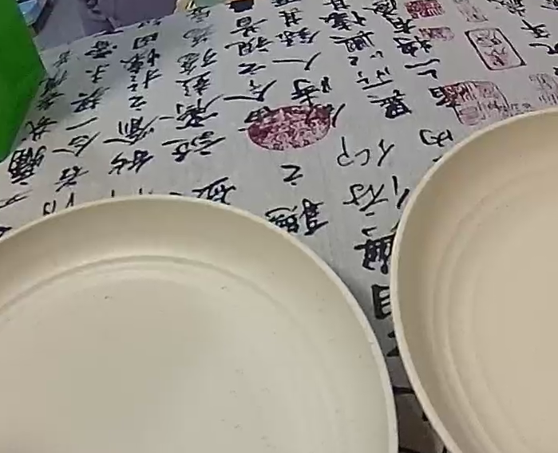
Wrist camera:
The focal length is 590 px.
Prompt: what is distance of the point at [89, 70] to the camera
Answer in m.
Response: Approximately 0.378m.

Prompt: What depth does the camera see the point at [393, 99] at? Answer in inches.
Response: Approximately 11.7in.

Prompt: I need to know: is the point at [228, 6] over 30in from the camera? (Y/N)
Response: N.

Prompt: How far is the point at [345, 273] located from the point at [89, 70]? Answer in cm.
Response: Approximately 25.1cm.

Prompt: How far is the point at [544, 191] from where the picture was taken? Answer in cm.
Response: Approximately 22.8cm.

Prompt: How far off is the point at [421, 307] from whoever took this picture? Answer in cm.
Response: Approximately 18.8cm.

